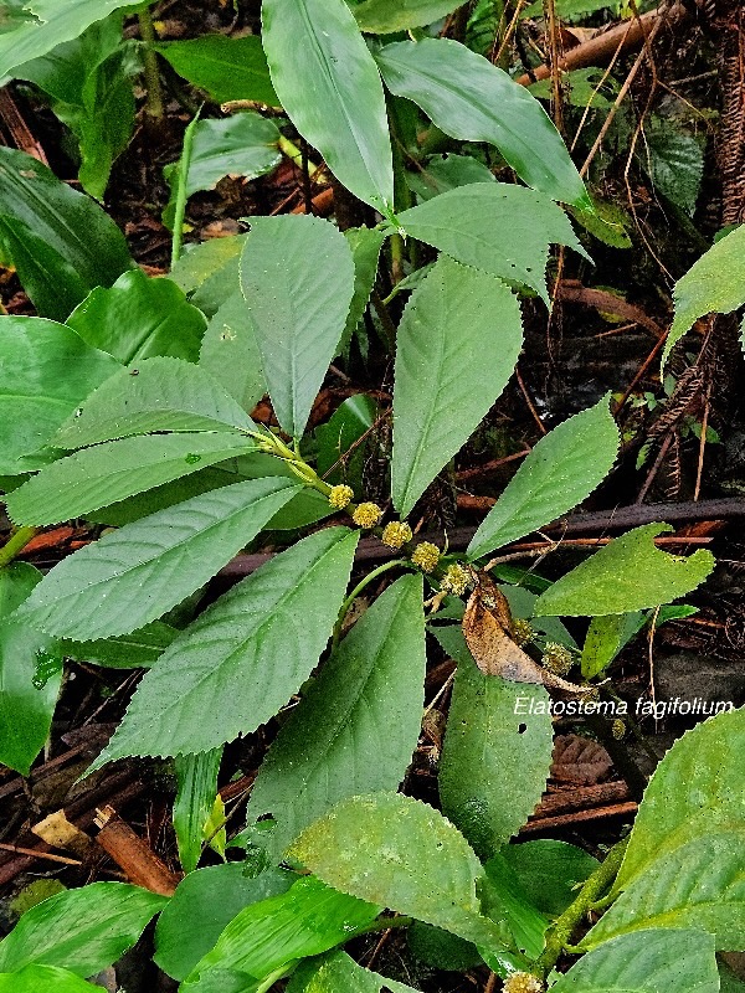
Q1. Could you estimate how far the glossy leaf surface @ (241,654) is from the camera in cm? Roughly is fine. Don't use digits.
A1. Forty-six centimetres

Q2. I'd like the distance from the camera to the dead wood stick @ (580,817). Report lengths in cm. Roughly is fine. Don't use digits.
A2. Sixty centimetres

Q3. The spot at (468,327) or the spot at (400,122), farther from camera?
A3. The spot at (400,122)

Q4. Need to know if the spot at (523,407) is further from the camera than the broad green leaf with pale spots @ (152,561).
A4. Yes

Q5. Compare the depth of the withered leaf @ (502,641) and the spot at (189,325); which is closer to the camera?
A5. The withered leaf @ (502,641)

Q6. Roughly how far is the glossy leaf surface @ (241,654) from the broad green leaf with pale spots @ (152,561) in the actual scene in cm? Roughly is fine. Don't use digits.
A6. Five centimetres

